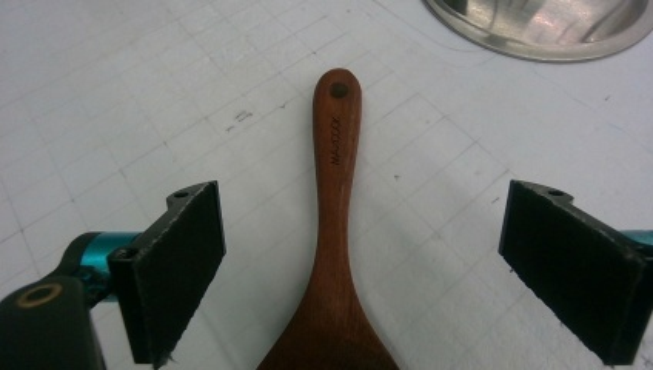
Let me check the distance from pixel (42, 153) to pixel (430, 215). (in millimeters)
Just about 192 millimeters.
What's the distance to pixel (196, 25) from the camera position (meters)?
Approximately 0.203 meters.
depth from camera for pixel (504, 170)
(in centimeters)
Maybe 15.4 centimeters.
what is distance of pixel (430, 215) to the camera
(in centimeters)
Close to 14.6 centimeters.
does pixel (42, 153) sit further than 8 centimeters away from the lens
Yes
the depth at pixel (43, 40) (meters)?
About 0.202 meters from the camera.
